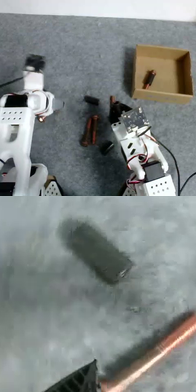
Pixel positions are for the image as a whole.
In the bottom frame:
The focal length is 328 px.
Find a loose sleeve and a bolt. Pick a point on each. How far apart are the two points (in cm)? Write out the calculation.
Loose sleeve: at (96, 251), depth ≈ 17.4 cm
Bolt: at (151, 354), depth ≈ 17.9 cm
Difference across the image ≈ 6.2 cm
Depth difference = 17.9 - 17.4 = 0.5 cm
Straight-line distance = sqrt(difference across the image^2 + depth difference^2) = sqrt(6.2^2 + 0.5^2) = 6.2 cm
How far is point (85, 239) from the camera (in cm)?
18.0
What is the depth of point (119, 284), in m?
0.182
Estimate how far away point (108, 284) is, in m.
0.183
